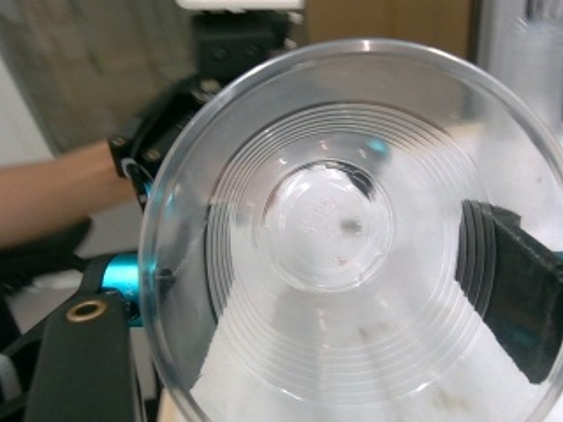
Give the depth of the cup at (354,218) relative to the camera. Roughly is fine.
125 mm
Give the depth of pixel (259,291) relative to the camera. Roughly is fine.
121 mm
Give the depth of pixel (69,48) relative to the camera. Roughly is fine.
2213 mm
Give the depth of pixel (152,21) relative to the camera. Roughly is fine.
2269 mm
Give the depth of pixel (516,58) relative to the camera. Roughly is fine.
295 mm
Give the depth of pixel (7,264) relative to the camera. Roughly is fine.
420 mm
What's the range from the camera to pixel (322,201)? Roughly is fine.
125 mm
Camera-to-pixel (310,194) range? Roughly is fine.
125 mm
